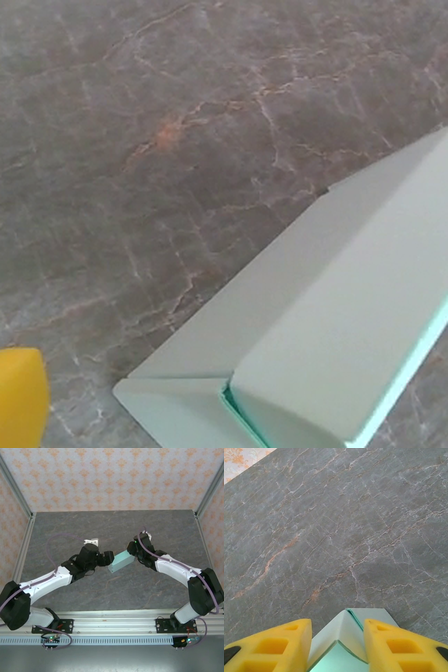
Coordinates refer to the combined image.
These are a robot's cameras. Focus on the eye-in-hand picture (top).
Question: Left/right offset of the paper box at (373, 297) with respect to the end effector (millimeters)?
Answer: Just about 30 millimeters right.

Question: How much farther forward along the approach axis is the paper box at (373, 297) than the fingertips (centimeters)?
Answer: Approx. 5.0 centimeters.

